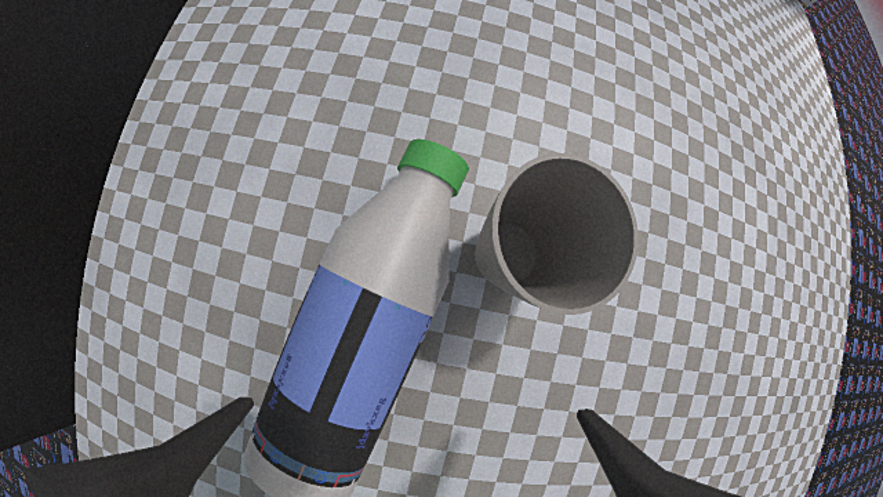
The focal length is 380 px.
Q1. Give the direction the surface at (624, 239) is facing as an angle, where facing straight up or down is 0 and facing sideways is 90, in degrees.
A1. 86

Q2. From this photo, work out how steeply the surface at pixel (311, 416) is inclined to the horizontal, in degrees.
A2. 4

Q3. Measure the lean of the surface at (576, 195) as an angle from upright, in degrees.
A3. 6

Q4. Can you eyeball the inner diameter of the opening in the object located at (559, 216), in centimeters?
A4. 5.0

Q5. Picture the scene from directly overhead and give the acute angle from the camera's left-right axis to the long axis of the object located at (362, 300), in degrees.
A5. 66

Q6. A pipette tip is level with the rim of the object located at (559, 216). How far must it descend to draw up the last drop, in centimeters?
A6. 7.8

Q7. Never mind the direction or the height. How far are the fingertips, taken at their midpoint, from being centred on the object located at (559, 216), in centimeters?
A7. 7.8

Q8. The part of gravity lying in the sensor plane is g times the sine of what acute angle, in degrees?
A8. 8

